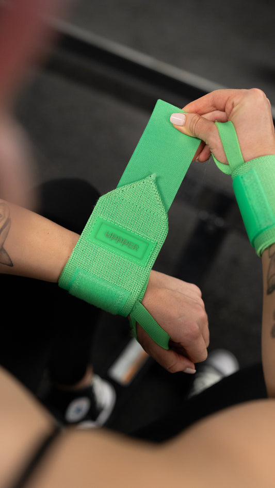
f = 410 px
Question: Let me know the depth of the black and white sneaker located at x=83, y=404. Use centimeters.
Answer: Roughly 73.3 cm from the viewpoint.

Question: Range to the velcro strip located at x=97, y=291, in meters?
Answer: Approximately 0.451 m.

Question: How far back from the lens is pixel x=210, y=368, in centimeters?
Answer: Estimated at 85.9 cm.

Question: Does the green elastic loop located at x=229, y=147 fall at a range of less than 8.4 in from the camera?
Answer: No.

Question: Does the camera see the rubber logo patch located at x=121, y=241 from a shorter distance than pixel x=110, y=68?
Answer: Yes.

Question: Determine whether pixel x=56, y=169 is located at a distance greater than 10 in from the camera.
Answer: Yes.

